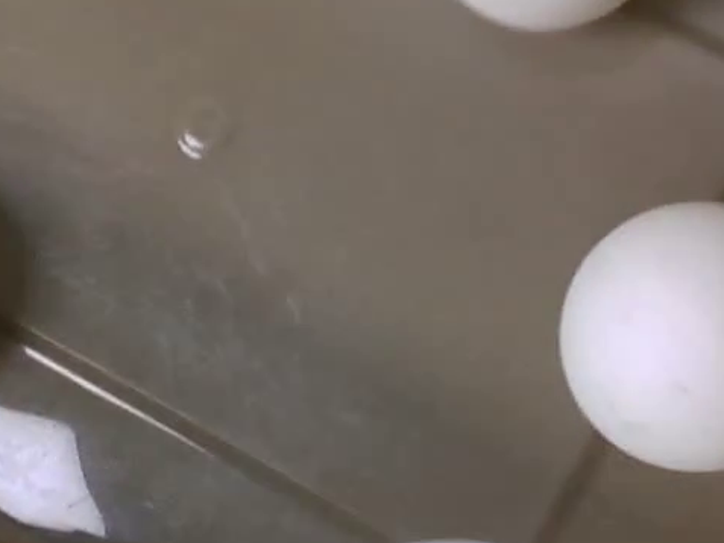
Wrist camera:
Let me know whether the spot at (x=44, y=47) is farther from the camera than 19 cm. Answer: Yep.
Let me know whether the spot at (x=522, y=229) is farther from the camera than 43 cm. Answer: Nope.
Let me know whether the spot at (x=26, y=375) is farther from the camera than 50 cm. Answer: Nope.
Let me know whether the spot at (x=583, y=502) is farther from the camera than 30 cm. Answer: Nope.
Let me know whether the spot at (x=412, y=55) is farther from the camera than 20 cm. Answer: Yep.
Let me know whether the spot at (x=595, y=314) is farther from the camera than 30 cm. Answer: Nope.
